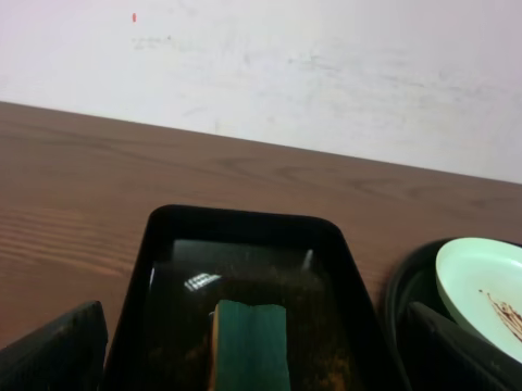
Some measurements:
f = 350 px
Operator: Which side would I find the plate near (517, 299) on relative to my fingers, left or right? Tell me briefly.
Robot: I'd say right.
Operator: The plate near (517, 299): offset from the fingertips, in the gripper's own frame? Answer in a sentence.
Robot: It's 266 mm right, 176 mm down and 200 mm forward in the gripper's frame.
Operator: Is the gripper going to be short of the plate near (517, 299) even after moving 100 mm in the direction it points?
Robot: Yes.
